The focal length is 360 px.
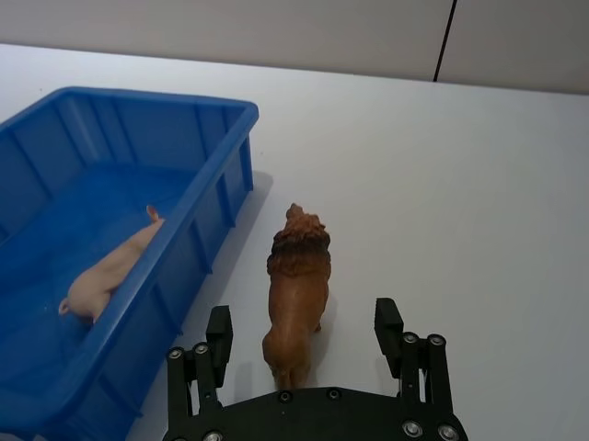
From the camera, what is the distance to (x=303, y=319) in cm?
17.1

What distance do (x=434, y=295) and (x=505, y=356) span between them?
0.05 metres

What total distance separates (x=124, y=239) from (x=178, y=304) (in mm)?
95

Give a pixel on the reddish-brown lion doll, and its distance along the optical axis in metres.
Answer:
[296, 286], 0.179 metres

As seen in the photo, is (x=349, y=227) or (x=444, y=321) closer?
(x=444, y=321)

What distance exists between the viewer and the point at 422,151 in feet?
1.17

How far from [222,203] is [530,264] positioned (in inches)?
8.68

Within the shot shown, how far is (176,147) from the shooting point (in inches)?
12.52

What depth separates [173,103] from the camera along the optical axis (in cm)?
29.1

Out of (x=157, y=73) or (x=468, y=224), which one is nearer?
(x=468, y=224)

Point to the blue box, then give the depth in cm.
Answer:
(139, 96), 29.6 cm

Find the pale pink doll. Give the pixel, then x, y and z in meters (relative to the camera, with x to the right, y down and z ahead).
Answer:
(115,270), at (-0.105, 0.029, 0.214)

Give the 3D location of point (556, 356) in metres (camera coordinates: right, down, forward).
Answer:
(0.150, 0.078, 0.204)

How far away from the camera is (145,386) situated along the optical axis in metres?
0.19

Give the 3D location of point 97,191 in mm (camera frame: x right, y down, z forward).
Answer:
(-170, -26, 313)

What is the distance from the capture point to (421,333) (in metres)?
0.22

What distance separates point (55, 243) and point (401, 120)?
0.35 meters

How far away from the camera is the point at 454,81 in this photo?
0.48 meters

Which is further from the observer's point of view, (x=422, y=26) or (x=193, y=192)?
(x=422, y=26)

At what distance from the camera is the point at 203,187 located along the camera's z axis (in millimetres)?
210
